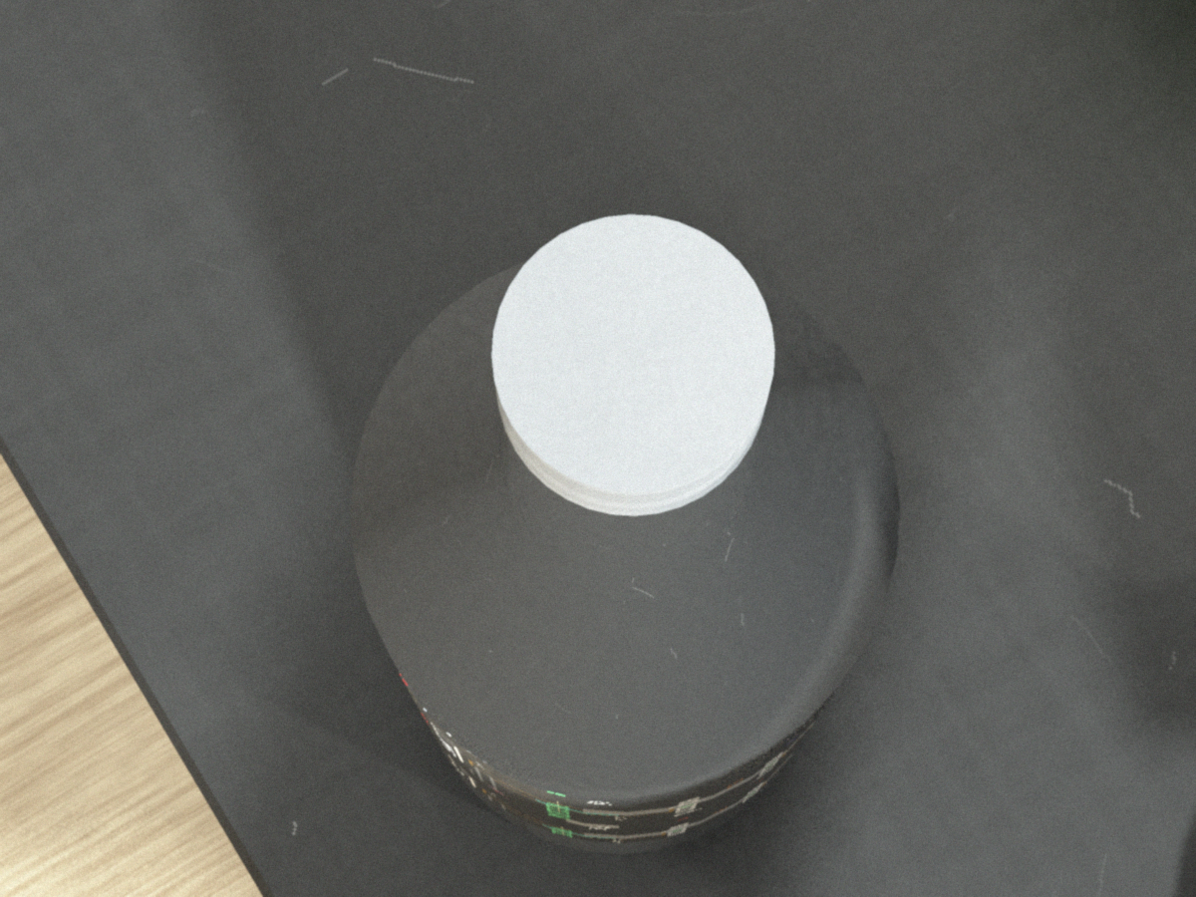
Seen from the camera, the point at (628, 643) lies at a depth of 44.8cm.
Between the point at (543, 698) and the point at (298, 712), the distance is 21.2cm.
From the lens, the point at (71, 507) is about 67.6cm away.
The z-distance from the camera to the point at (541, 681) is 46.1cm.
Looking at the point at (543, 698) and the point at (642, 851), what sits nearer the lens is the point at (543, 698).
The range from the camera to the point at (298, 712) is 66.9cm.
